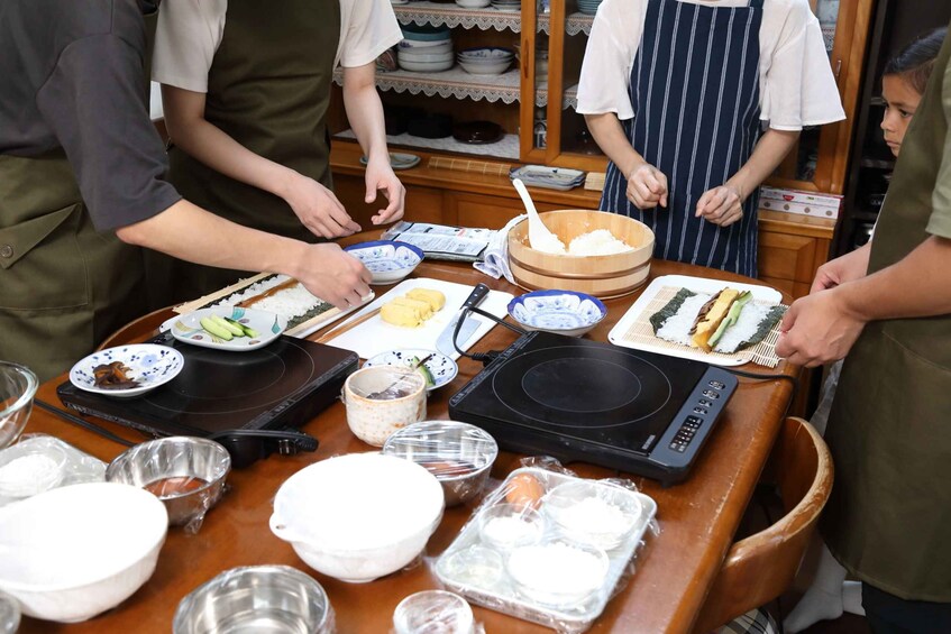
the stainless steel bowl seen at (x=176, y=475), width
About 0.15 m across.
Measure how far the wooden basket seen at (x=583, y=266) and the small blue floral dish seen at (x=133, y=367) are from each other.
That's roughly 0.82 m.
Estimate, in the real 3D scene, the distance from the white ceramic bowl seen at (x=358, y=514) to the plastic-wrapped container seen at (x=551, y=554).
approx 0.25 m
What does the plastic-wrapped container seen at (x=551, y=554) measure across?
0.21 m or so.
